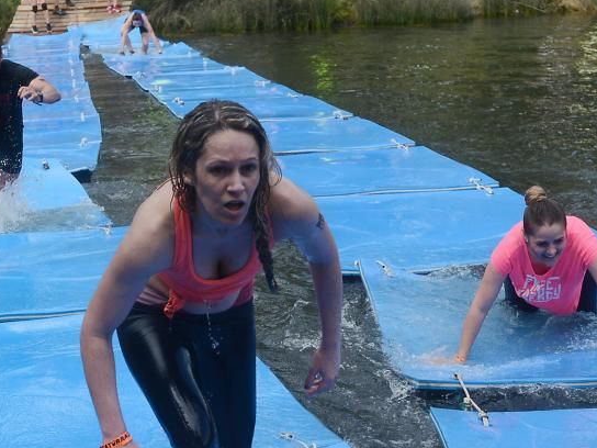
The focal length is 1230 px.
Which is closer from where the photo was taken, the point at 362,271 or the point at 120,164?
the point at 362,271

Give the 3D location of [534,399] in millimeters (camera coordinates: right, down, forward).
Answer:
(1104, 820, 5841)

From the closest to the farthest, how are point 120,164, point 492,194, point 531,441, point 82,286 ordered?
1. point 531,441
2. point 82,286
3. point 492,194
4. point 120,164

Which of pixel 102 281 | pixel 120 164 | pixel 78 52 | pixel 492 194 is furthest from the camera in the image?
pixel 78 52

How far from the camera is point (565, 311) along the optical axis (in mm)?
6411

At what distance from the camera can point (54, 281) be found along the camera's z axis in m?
7.40

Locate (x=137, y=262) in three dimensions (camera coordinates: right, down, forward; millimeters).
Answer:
(-432, 105, 3298)

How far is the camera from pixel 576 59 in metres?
19.7

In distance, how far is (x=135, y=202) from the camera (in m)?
10.4

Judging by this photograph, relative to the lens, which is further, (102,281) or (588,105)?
(588,105)

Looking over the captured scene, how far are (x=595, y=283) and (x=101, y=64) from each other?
1510 cm

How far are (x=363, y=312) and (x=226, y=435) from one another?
3.62m

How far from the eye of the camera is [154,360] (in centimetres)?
355

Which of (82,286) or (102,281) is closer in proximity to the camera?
(102,281)

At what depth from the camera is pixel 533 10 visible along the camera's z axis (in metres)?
27.6

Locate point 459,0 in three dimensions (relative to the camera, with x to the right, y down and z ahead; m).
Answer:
(3.39, -4.72, 26.51)

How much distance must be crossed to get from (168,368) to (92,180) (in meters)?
7.94

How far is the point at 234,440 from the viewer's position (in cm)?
378

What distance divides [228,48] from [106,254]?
50.3ft

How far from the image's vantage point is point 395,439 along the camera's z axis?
5.60 meters

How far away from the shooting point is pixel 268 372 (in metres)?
6.02

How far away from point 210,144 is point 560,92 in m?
13.7

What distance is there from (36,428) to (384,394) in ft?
5.68
